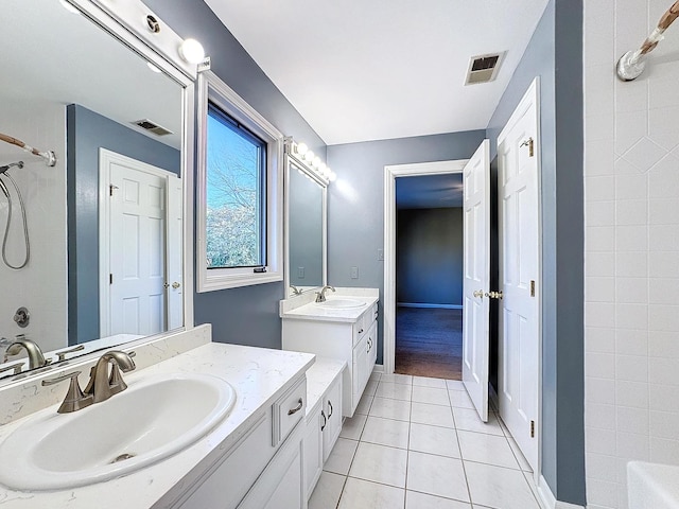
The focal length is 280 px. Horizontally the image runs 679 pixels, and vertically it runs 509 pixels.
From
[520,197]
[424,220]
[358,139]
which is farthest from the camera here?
[424,220]

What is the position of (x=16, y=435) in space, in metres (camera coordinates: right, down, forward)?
(-0.70, 0.39, 0.61)

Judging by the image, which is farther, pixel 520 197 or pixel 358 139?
pixel 358 139

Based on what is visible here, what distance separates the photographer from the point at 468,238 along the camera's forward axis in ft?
8.20

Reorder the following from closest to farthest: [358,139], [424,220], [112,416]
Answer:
[112,416] → [358,139] → [424,220]

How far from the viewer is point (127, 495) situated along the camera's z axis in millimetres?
458

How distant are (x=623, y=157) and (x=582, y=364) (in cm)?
92

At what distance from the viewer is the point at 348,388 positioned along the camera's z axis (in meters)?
1.89

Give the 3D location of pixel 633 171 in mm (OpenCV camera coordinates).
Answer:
(1262, -357, 1209)

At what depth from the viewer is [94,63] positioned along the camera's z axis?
91cm

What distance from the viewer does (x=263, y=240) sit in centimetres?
197

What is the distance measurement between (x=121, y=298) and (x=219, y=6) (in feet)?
4.61

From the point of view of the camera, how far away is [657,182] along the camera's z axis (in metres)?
1.19

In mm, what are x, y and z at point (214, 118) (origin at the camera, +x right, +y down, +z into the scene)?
(-662, -724, 1498)

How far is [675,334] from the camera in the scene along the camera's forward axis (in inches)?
46.3

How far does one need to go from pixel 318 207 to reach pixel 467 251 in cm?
145

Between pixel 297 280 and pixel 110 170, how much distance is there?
60.0 inches

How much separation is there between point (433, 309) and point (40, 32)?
258 inches

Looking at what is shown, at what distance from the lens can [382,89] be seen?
6.64 ft

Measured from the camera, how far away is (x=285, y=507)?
95 centimetres

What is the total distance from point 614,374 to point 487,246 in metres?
0.96

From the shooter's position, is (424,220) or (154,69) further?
(424,220)

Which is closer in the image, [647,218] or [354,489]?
[647,218]
